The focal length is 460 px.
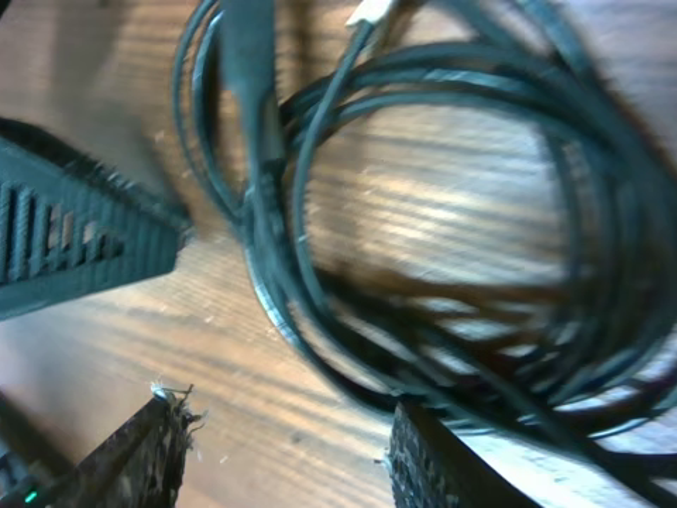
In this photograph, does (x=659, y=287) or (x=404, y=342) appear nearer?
(x=659, y=287)

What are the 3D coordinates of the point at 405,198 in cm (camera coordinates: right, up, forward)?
(1.9, 1.6, 13.2)

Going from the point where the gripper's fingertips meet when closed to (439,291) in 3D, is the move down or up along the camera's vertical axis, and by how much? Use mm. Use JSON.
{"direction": "up", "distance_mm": 24}

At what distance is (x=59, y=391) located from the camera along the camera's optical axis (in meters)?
0.329

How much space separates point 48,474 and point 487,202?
410 mm

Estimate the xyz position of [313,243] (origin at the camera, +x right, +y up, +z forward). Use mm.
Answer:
(-9, 4, 154)

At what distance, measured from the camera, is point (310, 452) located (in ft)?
0.623

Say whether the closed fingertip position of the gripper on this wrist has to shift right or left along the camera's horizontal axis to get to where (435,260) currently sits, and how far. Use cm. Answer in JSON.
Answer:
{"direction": "right", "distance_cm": 3.6}

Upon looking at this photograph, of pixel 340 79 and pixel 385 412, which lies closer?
pixel 340 79

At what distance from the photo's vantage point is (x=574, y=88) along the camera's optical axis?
0.327 ft

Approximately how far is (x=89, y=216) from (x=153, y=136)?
0.070 meters

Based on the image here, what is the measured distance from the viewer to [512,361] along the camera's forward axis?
12.9 cm

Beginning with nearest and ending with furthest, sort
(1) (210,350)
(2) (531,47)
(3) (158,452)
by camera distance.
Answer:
(3) (158,452) < (2) (531,47) < (1) (210,350)

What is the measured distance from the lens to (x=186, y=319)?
20.8cm

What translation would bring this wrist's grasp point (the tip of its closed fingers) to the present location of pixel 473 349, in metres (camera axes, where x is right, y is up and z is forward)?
(0.048, 0.007, 0.041)

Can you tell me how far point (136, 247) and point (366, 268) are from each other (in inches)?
2.79

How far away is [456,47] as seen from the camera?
4.26 inches

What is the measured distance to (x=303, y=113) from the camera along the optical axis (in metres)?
0.128

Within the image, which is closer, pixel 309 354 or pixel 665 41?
pixel 665 41

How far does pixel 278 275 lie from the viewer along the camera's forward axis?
0.140 m

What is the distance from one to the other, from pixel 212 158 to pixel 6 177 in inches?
2.68

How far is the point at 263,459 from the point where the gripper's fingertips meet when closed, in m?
0.133

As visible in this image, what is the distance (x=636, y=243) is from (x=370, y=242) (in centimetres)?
6.7

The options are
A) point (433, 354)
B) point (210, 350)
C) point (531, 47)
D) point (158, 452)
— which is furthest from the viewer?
point (210, 350)

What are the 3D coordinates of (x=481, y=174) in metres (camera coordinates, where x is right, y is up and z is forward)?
(0.036, 0.020, 0.119)

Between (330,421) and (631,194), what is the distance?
0.413 feet

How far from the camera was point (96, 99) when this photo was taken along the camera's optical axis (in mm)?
193
